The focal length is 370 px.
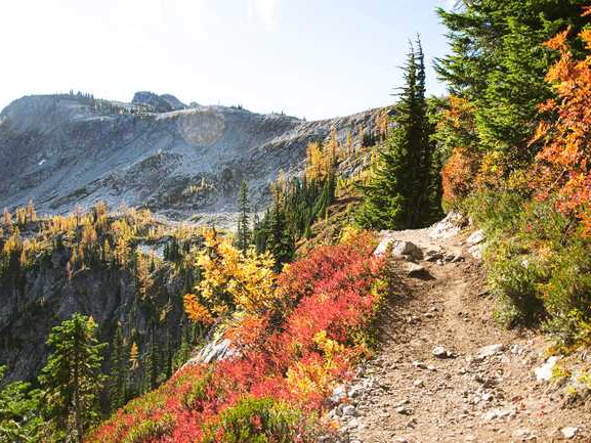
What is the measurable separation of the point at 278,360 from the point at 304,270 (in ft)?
17.9

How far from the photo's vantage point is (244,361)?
1212 centimetres

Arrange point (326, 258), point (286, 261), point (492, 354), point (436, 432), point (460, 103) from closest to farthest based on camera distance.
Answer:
1. point (436, 432)
2. point (492, 354)
3. point (326, 258)
4. point (460, 103)
5. point (286, 261)

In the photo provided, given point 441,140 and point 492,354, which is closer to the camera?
point 492,354

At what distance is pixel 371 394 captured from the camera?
8.00 m

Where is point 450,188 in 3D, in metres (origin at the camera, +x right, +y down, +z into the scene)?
(7.74, -1.64, 18.69)

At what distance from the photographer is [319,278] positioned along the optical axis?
47.9 ft

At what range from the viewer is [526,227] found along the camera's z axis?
1043 cm

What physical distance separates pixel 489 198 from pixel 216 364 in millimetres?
12180

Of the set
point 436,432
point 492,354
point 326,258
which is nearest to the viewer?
point 436,432

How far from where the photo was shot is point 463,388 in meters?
7.65

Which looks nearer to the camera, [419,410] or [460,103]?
[419,410]

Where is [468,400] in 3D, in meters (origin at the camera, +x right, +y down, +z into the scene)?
(3.33, 3.46, 7.20)

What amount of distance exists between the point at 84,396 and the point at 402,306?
2124 centimetres

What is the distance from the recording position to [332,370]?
880 cm

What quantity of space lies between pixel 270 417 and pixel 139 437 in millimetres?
5679

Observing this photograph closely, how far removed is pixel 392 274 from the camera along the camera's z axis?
12858mm

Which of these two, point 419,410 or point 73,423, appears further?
point 73,423

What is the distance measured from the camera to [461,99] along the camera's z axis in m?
18.9

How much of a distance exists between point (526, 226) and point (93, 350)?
20751 mm

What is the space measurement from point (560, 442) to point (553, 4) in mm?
13643

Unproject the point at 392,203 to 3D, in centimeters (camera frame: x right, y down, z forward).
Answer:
(676, -128, 2587)

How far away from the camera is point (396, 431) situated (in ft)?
22.2
